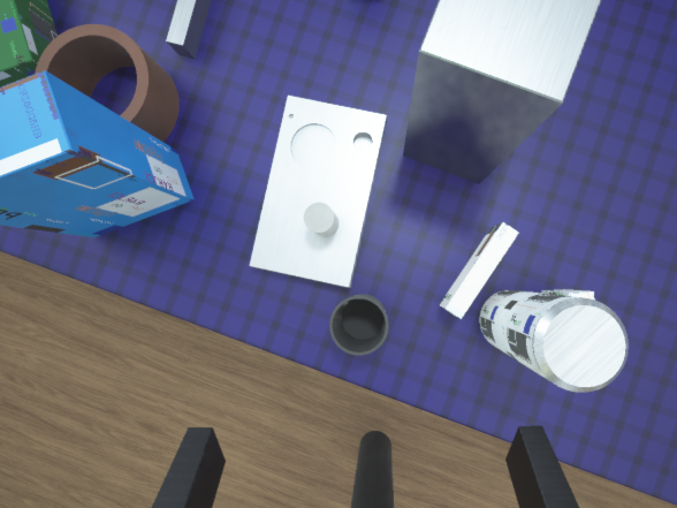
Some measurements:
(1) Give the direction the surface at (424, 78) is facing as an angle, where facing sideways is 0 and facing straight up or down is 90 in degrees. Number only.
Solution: 0
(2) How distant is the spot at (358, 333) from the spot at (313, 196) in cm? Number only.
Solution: 12.7
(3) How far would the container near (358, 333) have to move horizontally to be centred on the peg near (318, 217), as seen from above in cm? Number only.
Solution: 8.8
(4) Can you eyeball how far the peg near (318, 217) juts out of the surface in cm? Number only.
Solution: 3.5
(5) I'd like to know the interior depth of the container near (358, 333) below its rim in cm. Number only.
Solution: 5.5
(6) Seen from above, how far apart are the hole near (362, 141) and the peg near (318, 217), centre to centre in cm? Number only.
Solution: 7.8
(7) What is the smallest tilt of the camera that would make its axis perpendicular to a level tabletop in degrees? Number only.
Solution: 7
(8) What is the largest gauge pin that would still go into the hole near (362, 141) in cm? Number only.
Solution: 1.8
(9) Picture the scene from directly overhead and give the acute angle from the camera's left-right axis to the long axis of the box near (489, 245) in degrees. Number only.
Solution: 56
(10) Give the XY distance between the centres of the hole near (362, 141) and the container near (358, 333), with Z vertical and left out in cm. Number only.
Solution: 15.4
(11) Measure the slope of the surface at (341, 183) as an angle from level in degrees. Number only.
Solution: 0
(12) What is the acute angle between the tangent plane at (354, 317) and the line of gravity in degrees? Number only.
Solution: 90
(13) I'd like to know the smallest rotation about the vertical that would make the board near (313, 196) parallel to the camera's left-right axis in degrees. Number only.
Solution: 78
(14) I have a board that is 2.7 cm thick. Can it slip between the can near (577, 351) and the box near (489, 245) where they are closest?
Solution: No.
